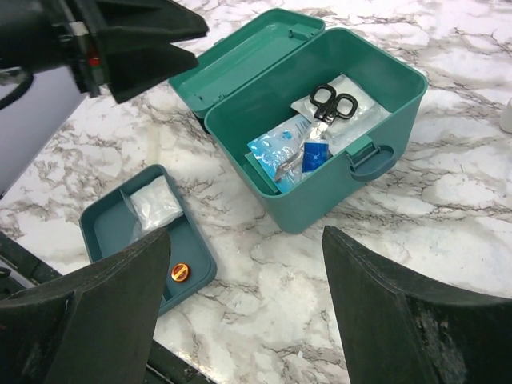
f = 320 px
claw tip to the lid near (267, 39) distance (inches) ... 17.3
